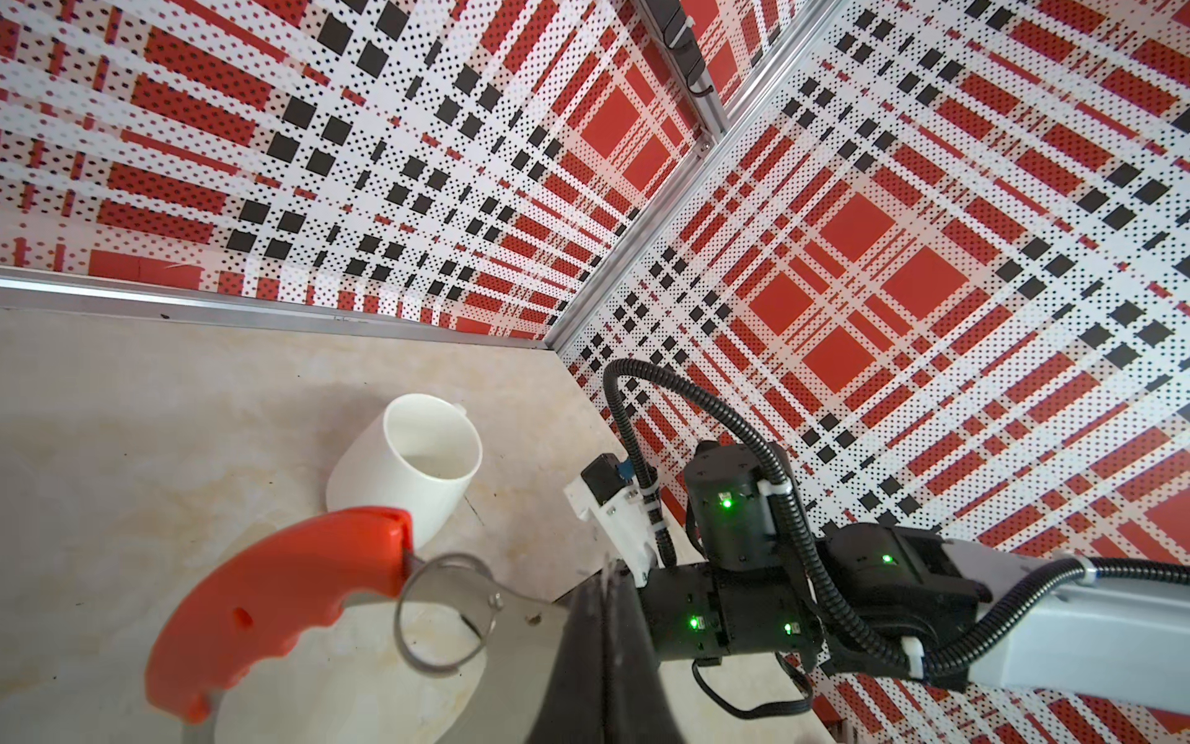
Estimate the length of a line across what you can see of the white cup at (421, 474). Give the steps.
Actual span ≈ 8.4 cm
Edge pixels: (358, 436), (459, 497)
Span in the image = √((459 - 358)² + (497 - 436)²) = 118 px
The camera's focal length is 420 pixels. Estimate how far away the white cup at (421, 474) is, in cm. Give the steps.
Distance = focal length · actual span / span in the image = 420 · 8.4 / 118 = 29.9 cm
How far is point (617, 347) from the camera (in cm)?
80.0
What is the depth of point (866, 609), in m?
0.243
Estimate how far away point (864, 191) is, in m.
0.606
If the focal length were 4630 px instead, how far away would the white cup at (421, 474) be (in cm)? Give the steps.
Distance = focal length · actual span / span in the image = 4630 · 8.4 / 118 = 329.6 cm
